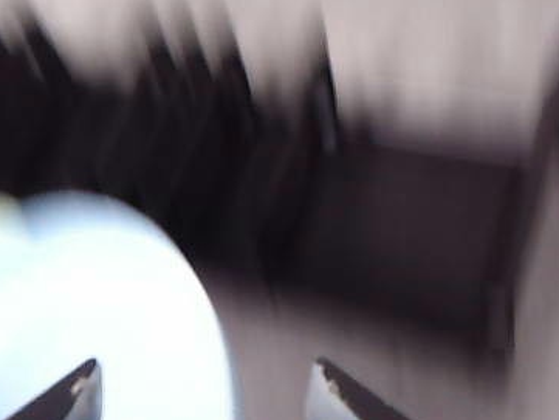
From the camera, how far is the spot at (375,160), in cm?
38.7

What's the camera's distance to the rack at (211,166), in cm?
37.5

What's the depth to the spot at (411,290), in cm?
34.9

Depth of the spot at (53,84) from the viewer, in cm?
44.8

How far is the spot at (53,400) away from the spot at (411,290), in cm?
26.5

